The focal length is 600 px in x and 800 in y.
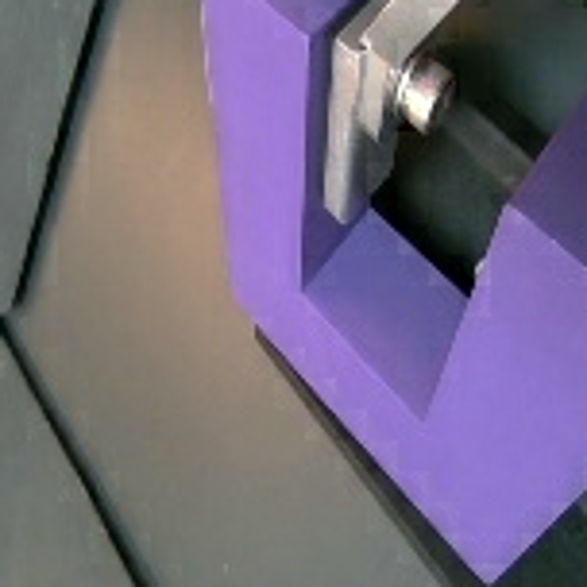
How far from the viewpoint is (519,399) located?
11.8cm

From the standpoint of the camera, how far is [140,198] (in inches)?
10.85

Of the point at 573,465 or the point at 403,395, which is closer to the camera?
the point at 573,465

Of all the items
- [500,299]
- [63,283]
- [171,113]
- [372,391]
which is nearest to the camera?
[500,299]

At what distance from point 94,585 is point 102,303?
0.104 metres

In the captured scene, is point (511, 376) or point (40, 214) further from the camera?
point (40, 214)

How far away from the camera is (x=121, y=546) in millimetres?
311

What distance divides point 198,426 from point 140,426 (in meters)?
0.039

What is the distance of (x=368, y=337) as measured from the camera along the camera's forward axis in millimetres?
160

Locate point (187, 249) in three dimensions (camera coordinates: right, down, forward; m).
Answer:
(-0.047, -0.015, 0.262)

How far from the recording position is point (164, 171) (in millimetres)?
265

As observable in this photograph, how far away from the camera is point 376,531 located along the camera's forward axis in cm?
22.5

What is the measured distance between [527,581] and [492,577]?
1.3 centimetres

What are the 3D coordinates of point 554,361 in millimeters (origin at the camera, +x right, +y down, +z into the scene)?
(44, 9, 105)

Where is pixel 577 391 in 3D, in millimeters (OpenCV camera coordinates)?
(48, 12, 105)

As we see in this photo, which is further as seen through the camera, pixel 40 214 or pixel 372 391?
pixel 40 214

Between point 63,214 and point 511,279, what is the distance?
26.1 centimetres

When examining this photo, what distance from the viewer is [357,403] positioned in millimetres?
172

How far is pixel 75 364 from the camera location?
31.7 cm

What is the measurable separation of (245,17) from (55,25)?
7.44 inches

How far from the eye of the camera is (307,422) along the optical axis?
0.237 meters

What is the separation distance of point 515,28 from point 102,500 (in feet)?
0.844

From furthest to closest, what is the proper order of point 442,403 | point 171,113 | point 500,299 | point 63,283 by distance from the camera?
point 63,283 → point 171,113 → point 442,403 → point 500,299
